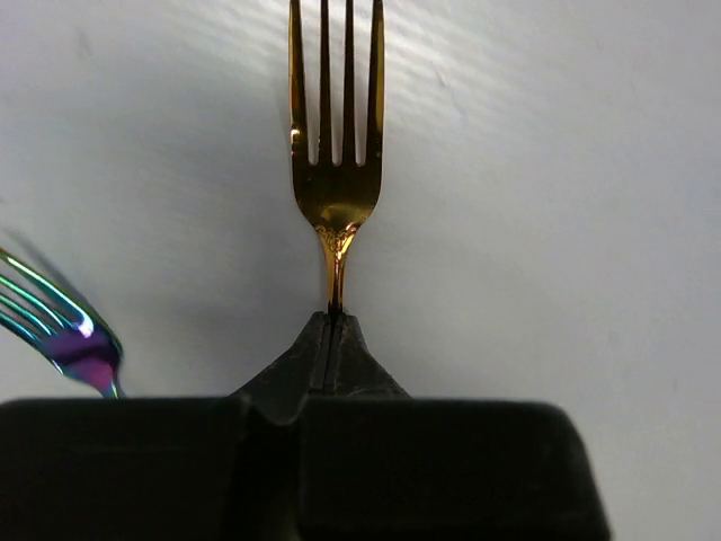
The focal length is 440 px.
the spot at 503,310 depth from viewpoint: 158 millimeters.
depth reading for the spot at 561,27: 126 millimeters.
the spot at 682,242–the spot at 503,310 distance: 68 millimeters.
closest between the spot at 418,329 and the spot at 586,505: The spot at 586,505.
the spot at 682,242 distance from lens: 156 millimeters.
lens-to-spot at 45,335 distance: 141 millimeters.
measured depth of the spot at 352,233: 138 millimeters.
